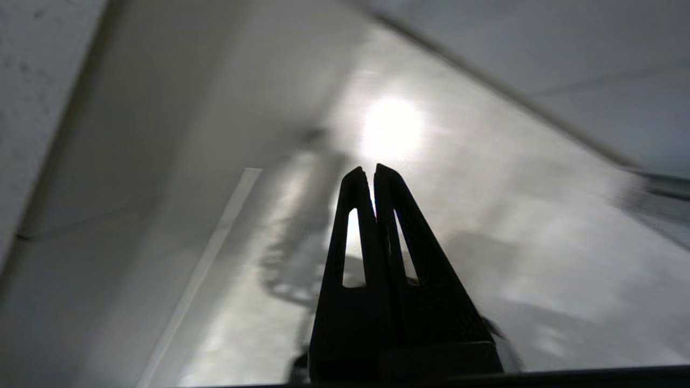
Q1. Could you estimate how far the spot at pixel x=524, y=35 is from the camera, in inches? Answer in a sentence.
A1. The distance between the camera and the spot at pixel x=524, y=35 comes out to 19.3 inches.

Q2. Next: the spot at pixel x=153, y=153 or the spot at pixel x=424, y=110, which is closer to the camera? Use a full sentence.
A2. Weighing the spot at pixel x=153, y=153 against the spot at pixel x=424, y=110 for camera distance, the nearer is the spot at pixel x=153, y=153.

Q3. which one closer to camera, the spot at pixel x=39, y=173 or the spot at pixel x=470, y=205? Use a full sentence.
A3. From the camera's viewpoint, the closer of the spot at pixel x=39, y=173 and the spot at pixel x=470, y=205 is the spot at pixel x=39, y=173.

Q4. Between the spot at pixel x=460, y=141 and the spot at pixel x=208, y=44, what's closest to the camera? Use a full sentence.
A4. Between the spot at pixel x=208, y=44 and the spot at pixel x=460, y=141, the nearer to the camera turns out to be the spot at pixel x=208, y=44.

Q5. From the spot at pixel x=39, y=173, how far is the spot at pixel x=424, y=110, in inches? Use a full sentence.
A5. The Euclidean distance from the spot at pixel x=39, y=173 to the spot at pixel x=424, y=110 measures 32.3 inches.

Q6. Could you work out the distance between the spot at pixel x=470, y=205 and the spot at pixel x=460, y=141, in inches? Use a full sentence.
A6. Taking depth into account, the spot at pixel x=470, y=205 and the spot at pixel x=460, y=141 are 6.7 inches apart.

Q7. Estimate the real-world distance between the spot at pixel x=524, y=35 and the spot at pixel x=208, y=44. Report lengths in inches. Use a full sentence.
A7. The 3D distance between the spot at pixel x=524, y=35 and the spot at pixel x=208, y=44 comes to 17.7 inches.

